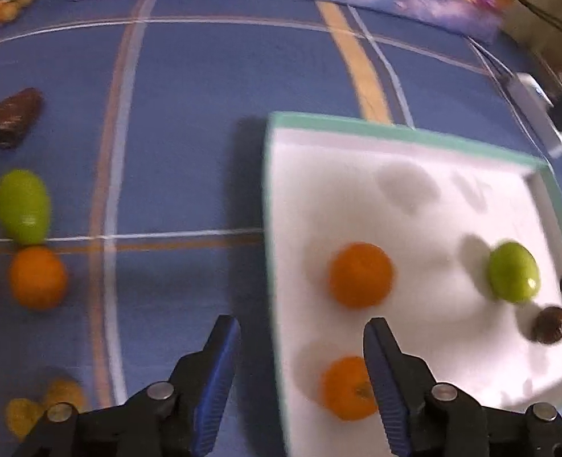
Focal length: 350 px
> Compute the depth of point [119, 374] in camera coordinates.
A: 139.3 cm B: 16.2 cm C: 33.2 cm D: 68.1 cm
B
> In this picture, how far from the camera is point [332, 399]?
A: 55.1 cm B: 16.0 cm C: 29.7 cm
B
> Between point [332, 399] and point [539, 36], how far is it?
A: 72.0 cm B: 145.7 cm C: 295.0 cm D: 597.1 cm
A
